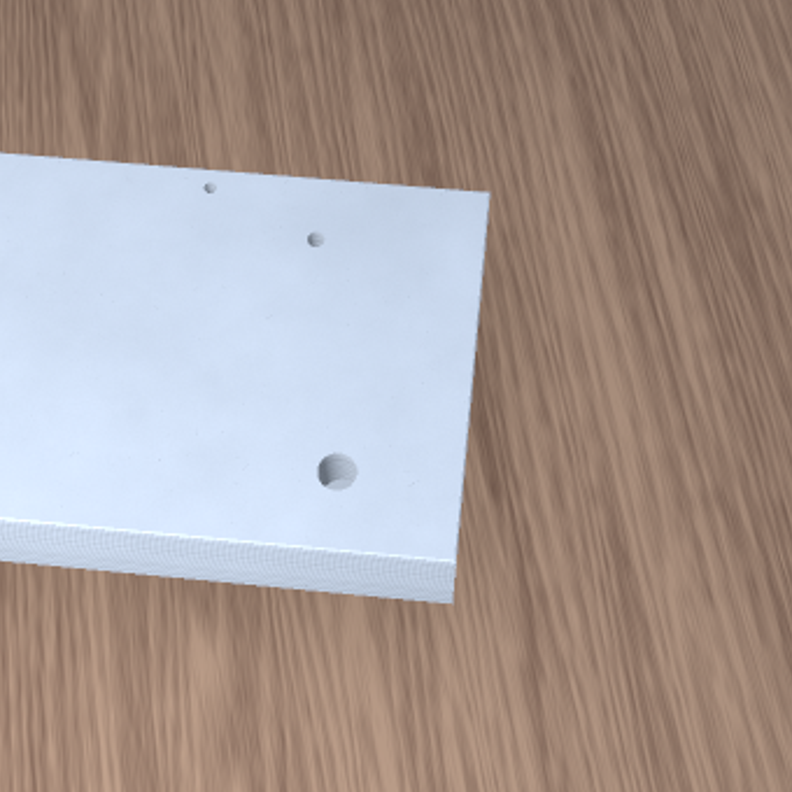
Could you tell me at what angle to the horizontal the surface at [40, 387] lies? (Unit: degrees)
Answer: 0°.
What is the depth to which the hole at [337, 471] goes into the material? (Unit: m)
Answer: 0.023 metres.
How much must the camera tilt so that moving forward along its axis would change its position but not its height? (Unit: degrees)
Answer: 65°.
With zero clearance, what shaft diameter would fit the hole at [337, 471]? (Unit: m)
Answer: 0.013 metres.
